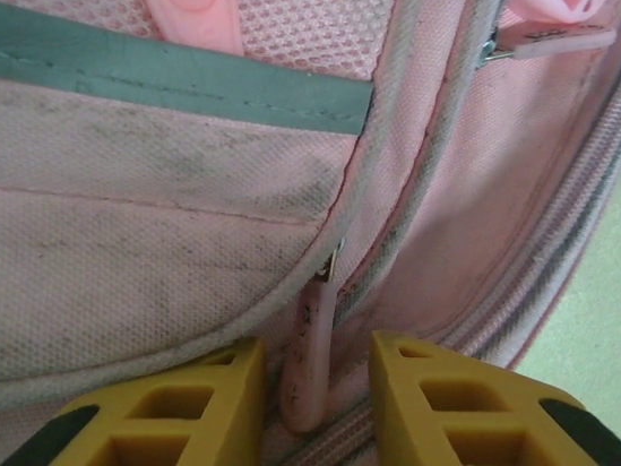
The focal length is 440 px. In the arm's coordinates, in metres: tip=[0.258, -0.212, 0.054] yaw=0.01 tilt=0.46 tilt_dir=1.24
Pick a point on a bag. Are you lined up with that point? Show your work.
Bag: pixel (154, 191)
Where the gripper would land: (313, 352)
Offset right in the picture ~ -0.030 m
Offset up in the picture ~ 0.035 m
Picture right, in the arm's axes = (cos(yaw), sin(yaw)) = (cos(0.01), sin(0.01)) = (1.000, 0.010)
Picture up, in the arm's axes = (-sin(yaw), cos(yaw)) = (-0.010, 1.000)
Move = offset right * picture right + offset up * picture up = -0.030 * (1.000, 0.010) + 0.035 * (-0.010, 1.000) = (-0.030, 0.035) m
New position = tip + move = (0.258, -0.212) + (-0.030, 0.035) = (0.228, -0.177) m
Distance to move = sqrt((-0.030)**2 + 0.035**2) = 0.046 m
Lined up (within 0.02 m)? 0.046 >= 0.02, so no
